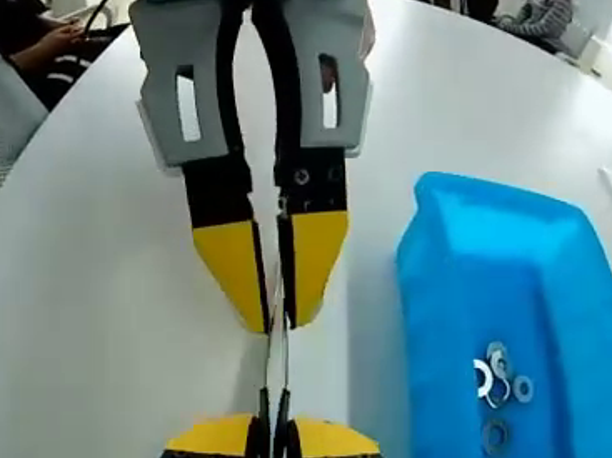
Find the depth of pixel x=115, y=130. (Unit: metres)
Approx. 0.221 metres
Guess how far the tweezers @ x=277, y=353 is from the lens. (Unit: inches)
Approx. 5.7 inches
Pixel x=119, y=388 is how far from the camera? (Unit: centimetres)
Approx. 12.3 centimetres
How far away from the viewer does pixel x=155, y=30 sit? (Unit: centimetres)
Approx. 9.7 centimetres
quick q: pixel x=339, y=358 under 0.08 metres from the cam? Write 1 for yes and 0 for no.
0
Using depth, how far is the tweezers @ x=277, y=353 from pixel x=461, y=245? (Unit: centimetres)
Approx. 11.3 centimetres
